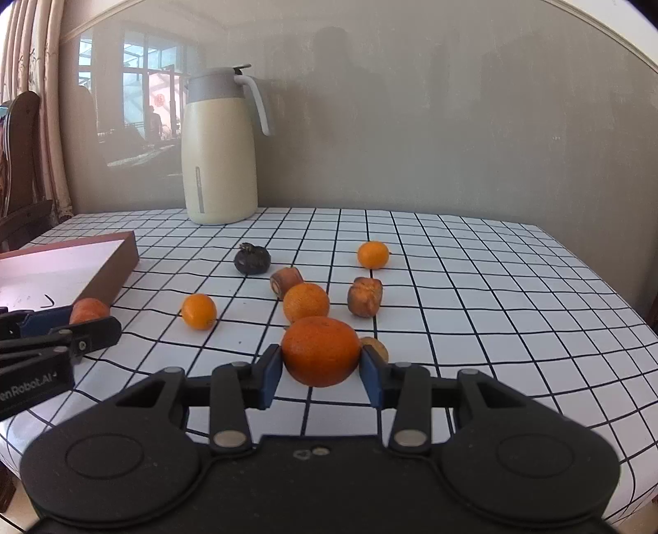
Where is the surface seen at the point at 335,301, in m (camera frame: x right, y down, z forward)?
(0.013, 0.022, 0.302)

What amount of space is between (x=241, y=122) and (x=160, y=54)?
325 mm

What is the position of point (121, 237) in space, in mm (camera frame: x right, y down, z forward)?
(-276, -57, 355)

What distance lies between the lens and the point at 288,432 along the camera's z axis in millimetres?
170

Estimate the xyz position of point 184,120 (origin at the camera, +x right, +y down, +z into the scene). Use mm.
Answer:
(-229, -266, 428)

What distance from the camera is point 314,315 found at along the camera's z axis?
25.0 cm

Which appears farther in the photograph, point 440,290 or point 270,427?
point 440,290

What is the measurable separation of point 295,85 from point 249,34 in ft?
0.50

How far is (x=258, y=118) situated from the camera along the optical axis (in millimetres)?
518

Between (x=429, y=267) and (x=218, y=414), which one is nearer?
(x=218, y=414)

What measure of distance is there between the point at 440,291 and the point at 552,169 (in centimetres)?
47.4

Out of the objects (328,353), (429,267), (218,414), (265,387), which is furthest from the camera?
(429,267)

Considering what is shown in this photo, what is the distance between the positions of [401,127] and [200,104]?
0.36 meters

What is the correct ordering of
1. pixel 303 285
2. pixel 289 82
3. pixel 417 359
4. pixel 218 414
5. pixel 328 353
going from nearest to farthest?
pixel 218 414, pixel 328 353, pixel 417 359, pixel 303 285, pixel 289 82

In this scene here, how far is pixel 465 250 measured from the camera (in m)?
0.41

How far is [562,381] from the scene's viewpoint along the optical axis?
0.608 feet

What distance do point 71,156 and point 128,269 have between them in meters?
0.61

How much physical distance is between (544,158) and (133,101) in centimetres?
91.4

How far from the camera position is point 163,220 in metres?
0.54

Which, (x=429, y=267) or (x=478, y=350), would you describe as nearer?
(x=478, y=350)

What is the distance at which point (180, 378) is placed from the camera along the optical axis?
0.08 meters

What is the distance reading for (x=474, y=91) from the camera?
1.481 feet

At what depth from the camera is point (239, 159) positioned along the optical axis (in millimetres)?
462
